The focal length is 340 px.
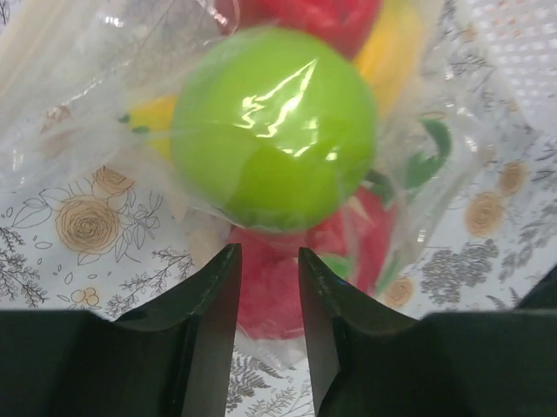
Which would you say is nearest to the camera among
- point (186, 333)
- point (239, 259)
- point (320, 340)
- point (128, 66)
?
point (186, 333)

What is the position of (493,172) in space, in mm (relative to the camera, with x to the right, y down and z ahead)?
(198, -35, 301)

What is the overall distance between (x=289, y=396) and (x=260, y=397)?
0.03m

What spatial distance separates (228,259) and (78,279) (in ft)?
0.54

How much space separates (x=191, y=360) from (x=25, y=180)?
214mm

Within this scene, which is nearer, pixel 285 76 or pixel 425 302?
pixel 285 76

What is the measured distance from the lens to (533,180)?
12.35 inches

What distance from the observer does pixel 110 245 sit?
23.5 centimetres

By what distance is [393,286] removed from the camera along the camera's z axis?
0.979 ft

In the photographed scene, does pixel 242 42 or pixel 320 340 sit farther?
pixel 242 42

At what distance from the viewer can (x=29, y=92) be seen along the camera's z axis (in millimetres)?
206

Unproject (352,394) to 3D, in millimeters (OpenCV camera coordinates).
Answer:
(15, 34, 62)

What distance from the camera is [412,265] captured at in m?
0.30

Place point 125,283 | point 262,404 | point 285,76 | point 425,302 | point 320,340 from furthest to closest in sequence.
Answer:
point 425,302, point 262,404, point 125,283, point 285,76, point 320,340

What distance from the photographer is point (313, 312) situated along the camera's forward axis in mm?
97

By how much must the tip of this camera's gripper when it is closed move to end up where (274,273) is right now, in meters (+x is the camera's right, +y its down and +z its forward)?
(0.003, 0.014, 0.029)

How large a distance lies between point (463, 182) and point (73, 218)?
0.31m

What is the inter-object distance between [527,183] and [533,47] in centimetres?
11.7

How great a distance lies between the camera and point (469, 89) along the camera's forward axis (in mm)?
279

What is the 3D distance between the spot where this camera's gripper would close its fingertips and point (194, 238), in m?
0.11

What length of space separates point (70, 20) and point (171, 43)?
2.33 inches

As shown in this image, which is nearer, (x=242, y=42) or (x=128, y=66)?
(x=242, y=42)

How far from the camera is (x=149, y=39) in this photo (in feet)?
0.71

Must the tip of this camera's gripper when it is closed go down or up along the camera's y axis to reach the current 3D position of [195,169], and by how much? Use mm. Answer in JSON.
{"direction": "up", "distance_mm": 33}

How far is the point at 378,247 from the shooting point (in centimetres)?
18.8

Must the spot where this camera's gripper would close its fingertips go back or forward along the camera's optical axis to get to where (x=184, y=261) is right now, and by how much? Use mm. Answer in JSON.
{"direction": "forward", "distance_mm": 100}

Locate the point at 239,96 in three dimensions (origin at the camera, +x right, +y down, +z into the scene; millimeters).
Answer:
(-10, -36, 106)
